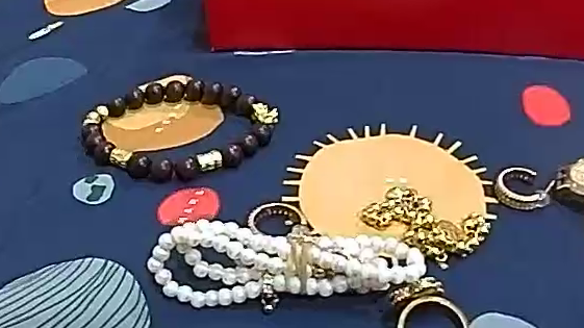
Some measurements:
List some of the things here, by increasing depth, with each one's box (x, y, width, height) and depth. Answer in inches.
white bead bracelet: [147, 221, 280, 87], 6.5 in
gold chain necklace: [360, 184, 130, 83], 6.9 in
dark brown bead bracelet: [81, 76, 197, 106], 8.8 in

